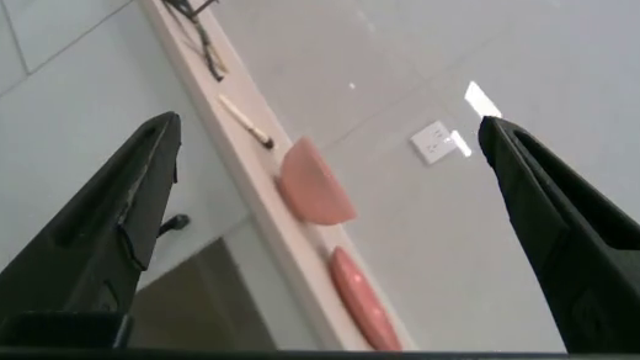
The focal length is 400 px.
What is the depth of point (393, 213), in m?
1.023
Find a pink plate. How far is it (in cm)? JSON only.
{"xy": [360, 298], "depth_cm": 52.5}
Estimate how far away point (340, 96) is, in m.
1.144
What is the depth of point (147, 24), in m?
0.608
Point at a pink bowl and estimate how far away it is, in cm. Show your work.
Pixel: (313, 194)
Edges: (287, 154), (333, 224)
Size in pixels = √((333 - 287)² + (224 - 154)²) = 84 px
True size ≈ 12.1 cm
Distance = focal length · true size / size in pixels = 400 · 12.1 / 84 = 57.6 cm
